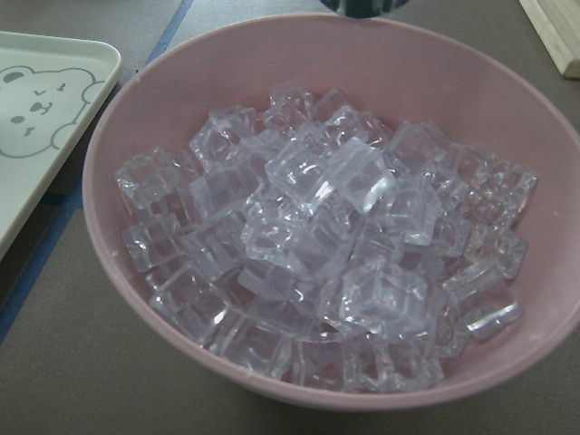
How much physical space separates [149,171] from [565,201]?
0.177 m

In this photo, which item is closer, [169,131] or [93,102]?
[169,131]

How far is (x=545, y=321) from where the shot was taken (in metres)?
0.144

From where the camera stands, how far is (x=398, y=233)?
0.187m

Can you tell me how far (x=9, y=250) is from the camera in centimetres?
24.3

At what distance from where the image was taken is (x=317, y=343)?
0.151 meters

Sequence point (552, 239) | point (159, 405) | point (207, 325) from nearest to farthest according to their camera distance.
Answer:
1. point (207, 325)
2. point (552, 239)
3. point (159, 405)

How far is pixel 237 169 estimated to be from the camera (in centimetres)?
19.3

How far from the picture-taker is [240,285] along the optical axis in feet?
0.551

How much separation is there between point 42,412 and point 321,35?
9.32 inches

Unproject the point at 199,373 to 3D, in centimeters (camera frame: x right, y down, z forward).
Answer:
(-4.4, 7.5, 20.6)

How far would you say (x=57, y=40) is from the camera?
1.157ft

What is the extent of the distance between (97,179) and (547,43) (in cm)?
42.0

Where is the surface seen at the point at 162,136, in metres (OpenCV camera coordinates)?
(-0.062, -0.041, 0.205)

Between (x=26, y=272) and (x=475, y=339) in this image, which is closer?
(x=475, y=339)

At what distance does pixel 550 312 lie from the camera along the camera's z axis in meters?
0.146

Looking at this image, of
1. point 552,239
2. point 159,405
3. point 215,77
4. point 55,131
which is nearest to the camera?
point 552,239

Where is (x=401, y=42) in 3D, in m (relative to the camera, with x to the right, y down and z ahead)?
(0.060, -0.096, 0.228)

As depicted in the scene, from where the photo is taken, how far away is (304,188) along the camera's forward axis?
0.603 feet

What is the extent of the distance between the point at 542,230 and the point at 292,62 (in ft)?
0.510

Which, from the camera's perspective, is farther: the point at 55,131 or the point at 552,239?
the point at 55,131

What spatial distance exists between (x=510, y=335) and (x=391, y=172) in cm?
8.4

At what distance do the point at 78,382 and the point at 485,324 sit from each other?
7.30 inches
